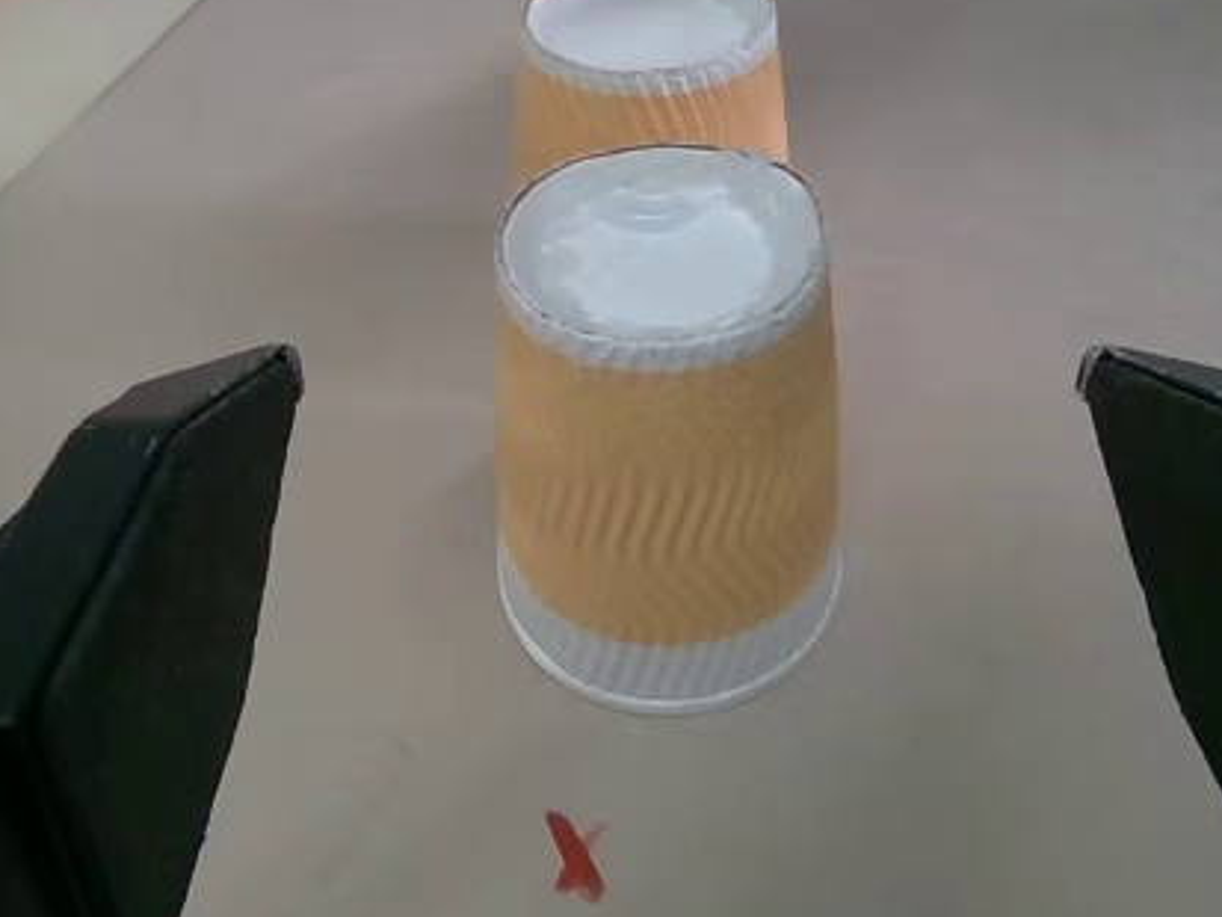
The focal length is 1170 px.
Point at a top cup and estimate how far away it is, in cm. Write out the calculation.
Position in the image: (643, 45)
Edge pixels: (520, 75), (776, 49)
Size in pixels = √((776 − 520)² + (75 − 49)²) = 257 px
Actual size ≈ 5.1 cm
Distance = focal length × actual size / size in pixels = 1170 × 5.1 / 257 = 23.2 cm
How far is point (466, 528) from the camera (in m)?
0.243
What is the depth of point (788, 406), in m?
0.180
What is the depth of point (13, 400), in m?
0.281
